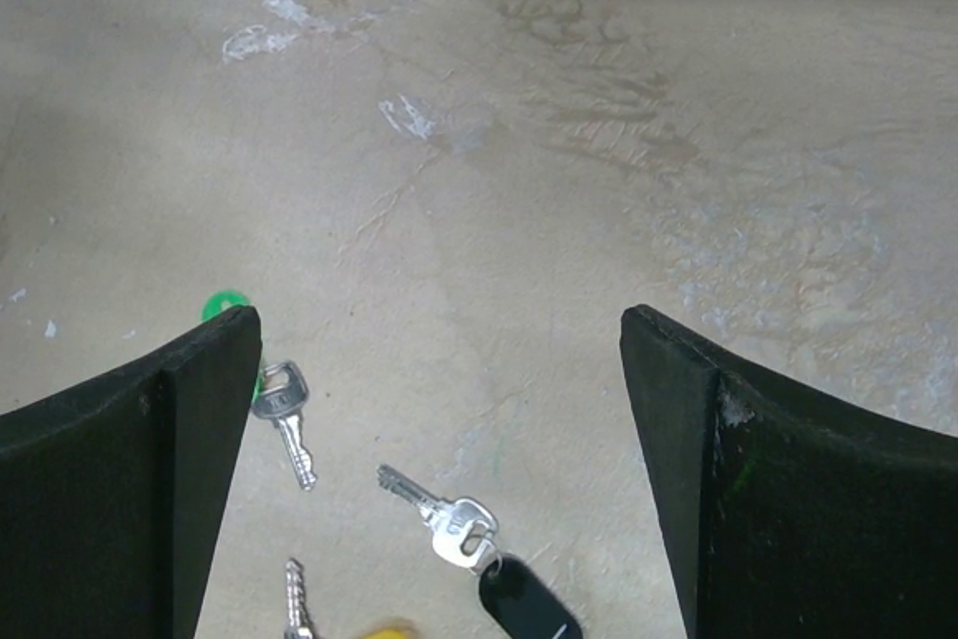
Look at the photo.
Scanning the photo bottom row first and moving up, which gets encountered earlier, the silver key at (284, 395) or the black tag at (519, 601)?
the black tag
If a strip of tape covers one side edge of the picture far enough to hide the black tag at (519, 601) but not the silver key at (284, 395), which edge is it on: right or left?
right
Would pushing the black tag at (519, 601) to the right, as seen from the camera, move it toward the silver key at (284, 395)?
no
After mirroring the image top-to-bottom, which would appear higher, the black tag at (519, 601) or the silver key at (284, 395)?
the black tag
